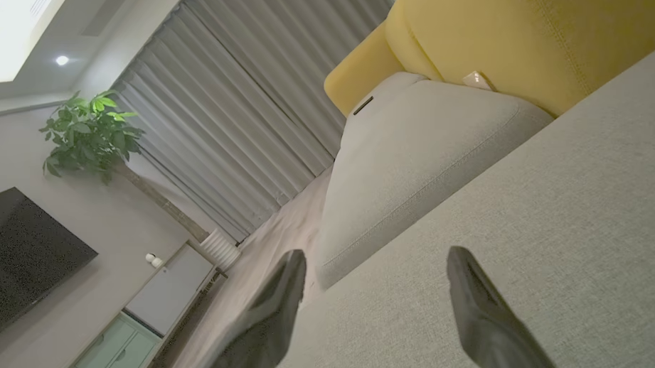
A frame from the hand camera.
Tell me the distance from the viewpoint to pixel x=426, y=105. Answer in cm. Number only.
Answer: 101.8
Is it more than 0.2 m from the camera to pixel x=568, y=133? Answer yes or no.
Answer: Yes.
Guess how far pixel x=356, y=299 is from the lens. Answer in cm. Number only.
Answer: 39.2
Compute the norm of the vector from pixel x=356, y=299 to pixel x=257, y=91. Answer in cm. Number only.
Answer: 375.5
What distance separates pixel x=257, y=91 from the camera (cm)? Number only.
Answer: 390.9
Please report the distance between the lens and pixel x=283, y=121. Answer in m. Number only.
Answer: 3.976
